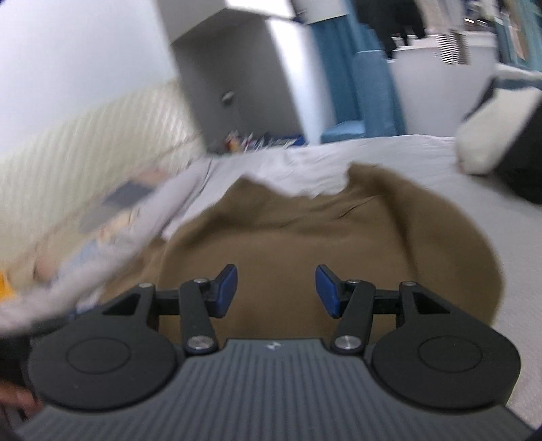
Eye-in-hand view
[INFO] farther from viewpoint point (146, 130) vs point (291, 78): point (291, 78)
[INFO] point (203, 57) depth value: 5.0 ft
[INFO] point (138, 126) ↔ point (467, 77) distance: 9.3 ft
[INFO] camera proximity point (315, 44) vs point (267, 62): point (267, 62)
